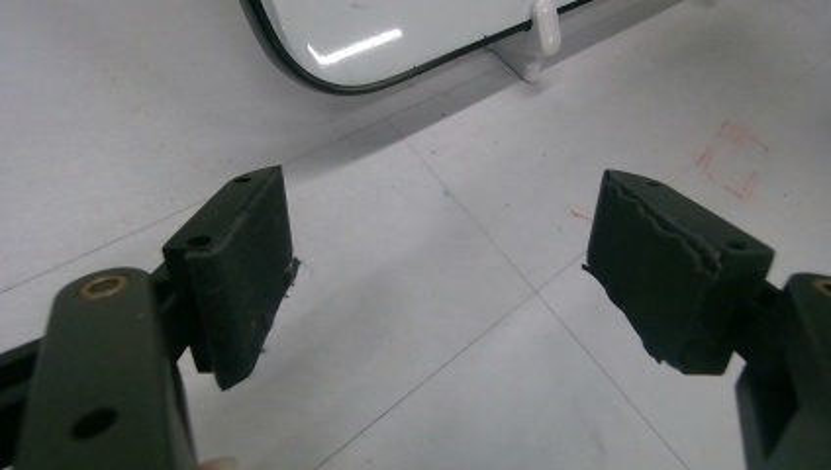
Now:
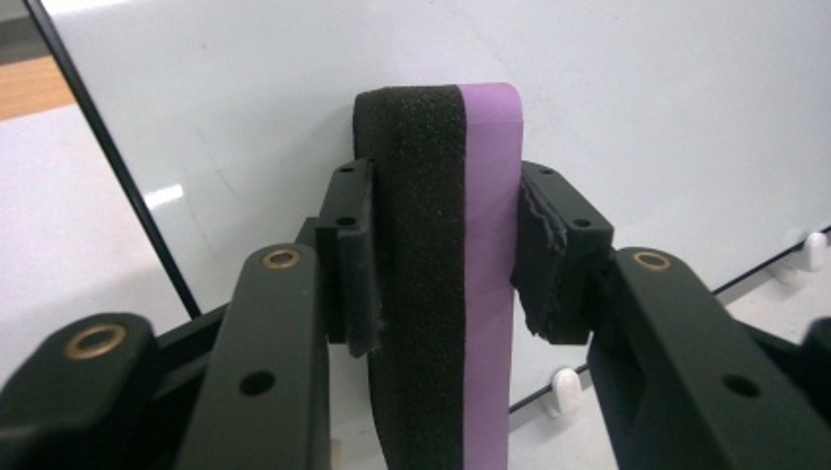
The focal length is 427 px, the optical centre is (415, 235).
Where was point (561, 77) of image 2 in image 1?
out of view
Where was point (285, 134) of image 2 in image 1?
out of view
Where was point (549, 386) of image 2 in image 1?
[529, 20]
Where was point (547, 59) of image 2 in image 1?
out of view
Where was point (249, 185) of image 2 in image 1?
out of view
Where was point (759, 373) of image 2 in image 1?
on the gripper
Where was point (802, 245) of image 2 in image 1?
out of view
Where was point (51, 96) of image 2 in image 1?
out of view
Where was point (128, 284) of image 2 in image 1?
out of view
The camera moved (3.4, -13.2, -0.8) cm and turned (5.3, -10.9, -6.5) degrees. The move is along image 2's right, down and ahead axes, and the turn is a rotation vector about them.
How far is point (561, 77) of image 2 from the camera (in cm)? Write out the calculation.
Match in image 1: out of view, so can't triangulate
Depth by eye ≈ 14.7 cm
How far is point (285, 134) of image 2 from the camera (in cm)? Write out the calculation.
Match in image 1: out of view, so can't triangulate
Depth by eye ≈ 11.7 cm
